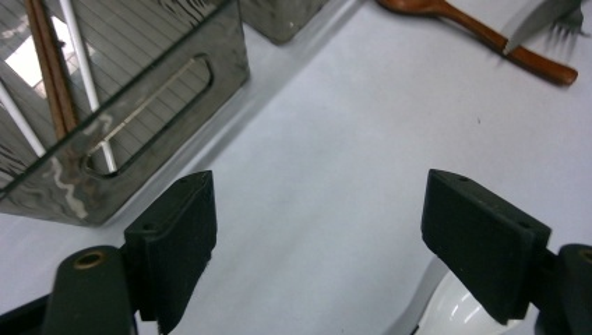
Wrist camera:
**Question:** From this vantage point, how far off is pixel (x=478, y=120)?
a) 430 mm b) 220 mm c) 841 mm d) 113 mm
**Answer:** b

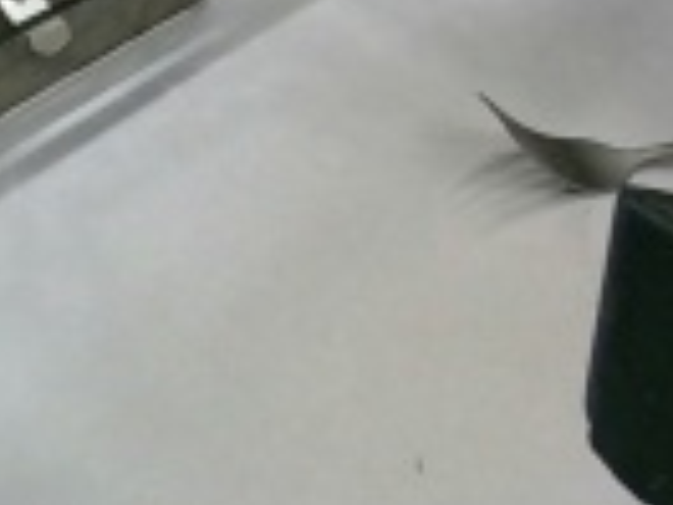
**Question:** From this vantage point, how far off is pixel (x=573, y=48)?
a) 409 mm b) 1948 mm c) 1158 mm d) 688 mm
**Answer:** a

